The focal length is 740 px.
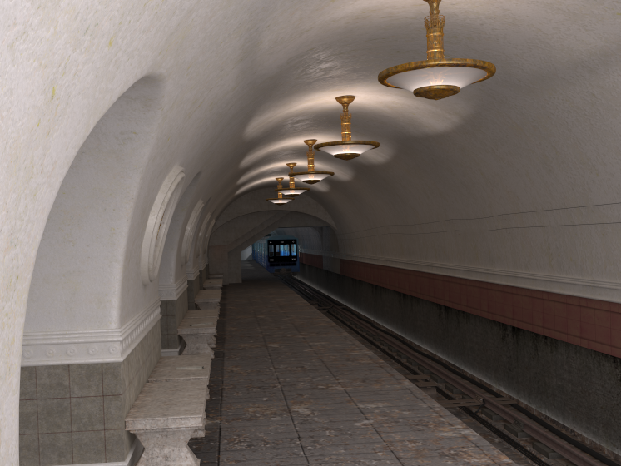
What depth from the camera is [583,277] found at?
993 centimetres

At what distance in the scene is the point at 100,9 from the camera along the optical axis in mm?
2665

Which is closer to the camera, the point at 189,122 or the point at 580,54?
the point at 189,122

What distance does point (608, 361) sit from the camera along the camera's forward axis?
953 cm

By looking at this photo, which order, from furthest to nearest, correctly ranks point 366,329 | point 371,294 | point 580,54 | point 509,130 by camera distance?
point 371,294
point 366,329
point 509,130
point 580,54

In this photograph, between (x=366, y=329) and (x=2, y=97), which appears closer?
(x=2, y=97)

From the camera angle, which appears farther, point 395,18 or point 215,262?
point 215,262

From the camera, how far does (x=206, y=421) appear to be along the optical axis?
7.64 meters

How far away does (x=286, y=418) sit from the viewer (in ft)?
25.2

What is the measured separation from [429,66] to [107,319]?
10.7 feet

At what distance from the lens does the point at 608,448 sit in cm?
955

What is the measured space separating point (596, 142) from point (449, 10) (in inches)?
101

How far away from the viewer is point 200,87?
568cm

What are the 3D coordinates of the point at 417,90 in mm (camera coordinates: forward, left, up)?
(6394, -916, 1222)

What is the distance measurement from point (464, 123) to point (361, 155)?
241 inches

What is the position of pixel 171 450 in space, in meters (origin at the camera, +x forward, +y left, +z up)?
(5.85, 1.11, -1.75)

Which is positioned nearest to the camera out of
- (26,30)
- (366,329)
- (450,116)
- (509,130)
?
(26,30)

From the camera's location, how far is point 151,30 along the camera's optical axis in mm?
3458

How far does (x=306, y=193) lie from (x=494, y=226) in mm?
17405

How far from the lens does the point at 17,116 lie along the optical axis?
2.33 metres

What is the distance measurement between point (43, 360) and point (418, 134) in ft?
28.6

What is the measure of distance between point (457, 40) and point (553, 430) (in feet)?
19.0

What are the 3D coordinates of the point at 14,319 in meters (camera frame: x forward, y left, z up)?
(2.83, 1.15, -0.33)
